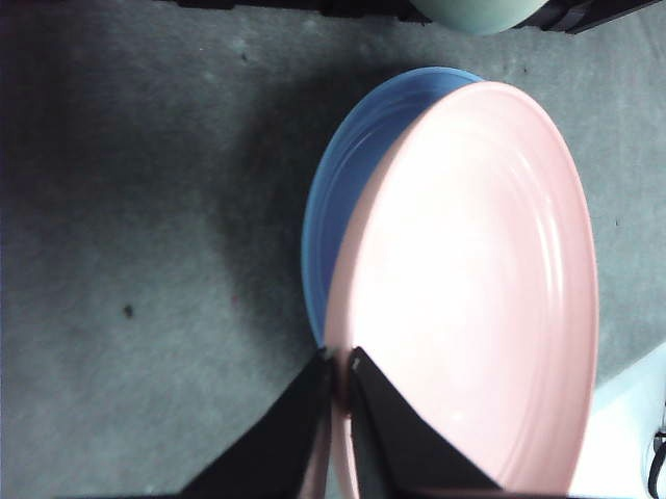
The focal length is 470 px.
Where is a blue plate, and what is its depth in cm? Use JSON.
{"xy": [358, 157], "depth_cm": 23.4}
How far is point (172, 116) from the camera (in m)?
0.200
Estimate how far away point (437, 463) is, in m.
0.074
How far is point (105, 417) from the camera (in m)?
0.184
